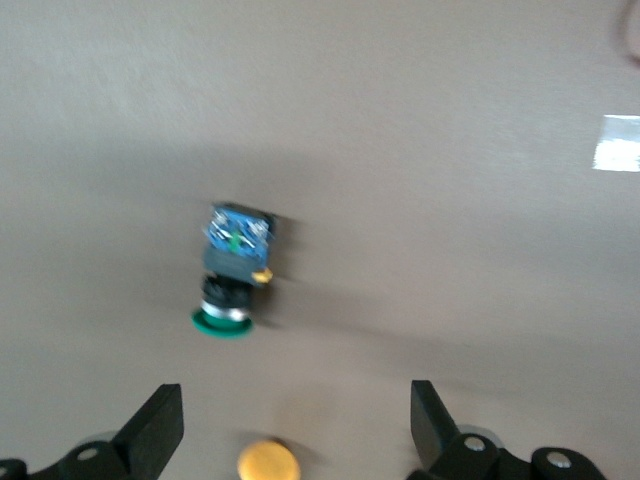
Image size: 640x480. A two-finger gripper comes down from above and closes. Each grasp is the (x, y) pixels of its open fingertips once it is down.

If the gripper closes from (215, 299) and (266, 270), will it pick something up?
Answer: No

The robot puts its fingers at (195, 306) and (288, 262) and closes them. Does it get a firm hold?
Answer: Yes

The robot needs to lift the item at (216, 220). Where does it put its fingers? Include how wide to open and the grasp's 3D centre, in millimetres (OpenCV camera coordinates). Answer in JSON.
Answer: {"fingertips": [[197, 255], [288, 280]], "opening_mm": 61, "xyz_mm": [-51, 15, 247]}

